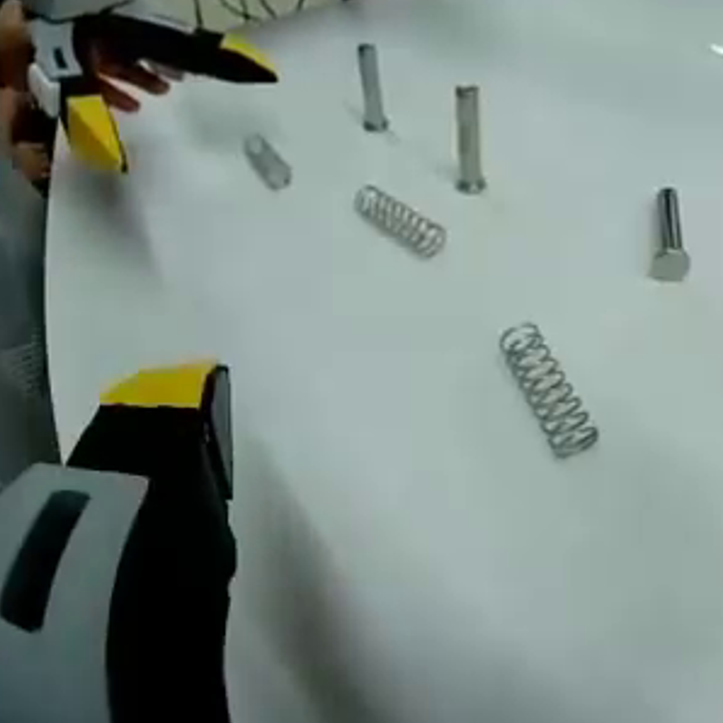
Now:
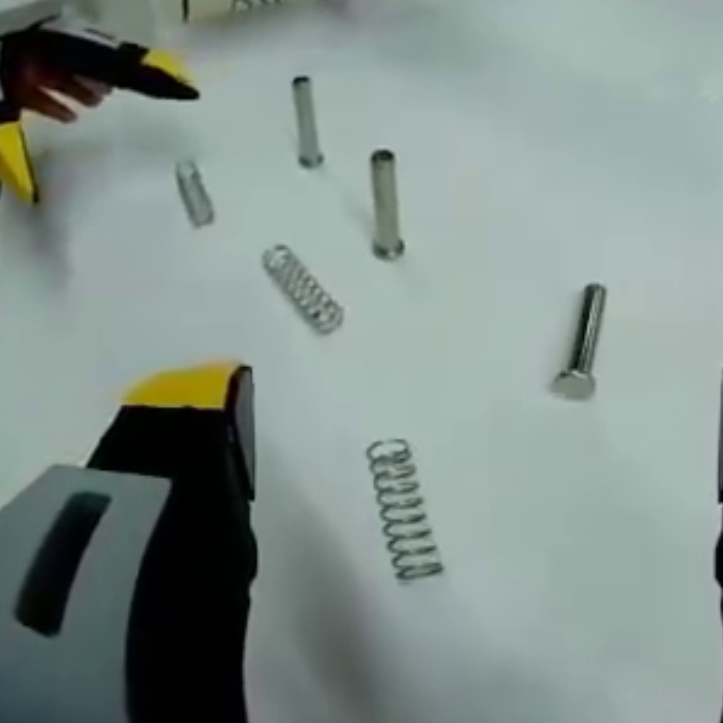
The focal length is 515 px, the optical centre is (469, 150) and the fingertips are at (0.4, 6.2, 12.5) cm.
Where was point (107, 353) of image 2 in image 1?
[200, 306]
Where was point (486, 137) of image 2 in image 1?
[533, 95]
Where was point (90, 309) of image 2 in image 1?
[176, 271]
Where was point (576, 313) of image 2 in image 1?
[656, 211]
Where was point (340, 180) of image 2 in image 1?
[408, 141]
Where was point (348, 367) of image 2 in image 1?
[458, 279]
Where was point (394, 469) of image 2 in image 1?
[530, 350]
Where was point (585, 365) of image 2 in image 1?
[677, 246]
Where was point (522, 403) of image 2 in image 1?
[628, 287]
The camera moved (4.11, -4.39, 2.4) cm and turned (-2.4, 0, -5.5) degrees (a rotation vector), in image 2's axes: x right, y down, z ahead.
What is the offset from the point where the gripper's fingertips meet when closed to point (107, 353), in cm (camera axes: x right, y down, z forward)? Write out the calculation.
Same point in image 1: (200, 306)
Lens distortion: too large to triangulate
Estimated depth ~ 18.1 cm
Right of the camera ~ -16.7 cm
Down from the camera ~ 9.4 cm
Offset = (right, down, depth) - fingertips = (-16.7, 9.4, 18.1) - (0.4, 6.2, 12.5) = (-17.1, 3.2, 5.6) cm
Is that point where the fingertips would close? no
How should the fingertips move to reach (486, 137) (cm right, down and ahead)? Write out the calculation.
Same point in image 1: (533, 95)
Lens distortion: small
Corrected for the turn = (533, 95) rotated by (2.4, 0, 5.5) degrees = (539, 80)
Disparity in y = 80 - 137 = -57 px
Pixels from centre = 80 - 150 = -70 px
Depth = (focal length * move down - pixels from centre * move ahead) / disparity = (515 * (-4.39) - (-70) * 2.4) / (-57) = (-2260.85 - (-168)) / (-57) = -2092.85 / (-57) = 36.7 cm
Right of the camera = (x - centre x) * depth / focal length = (486 - 469) * 36.7 / 515 = 1.2 cm
Down from the camera = (y - centre y) * depth / focal length = (137 - 150) * 36.7 / 515 = -0.9 cm
Offset = (right, down, depth) - fingertips = (1.2, -0.9, 36.7) - (0.4, 6.2, 12.5) = (0.8, -7.1, 24.2) cm
Is that point where the fingertips would close? no
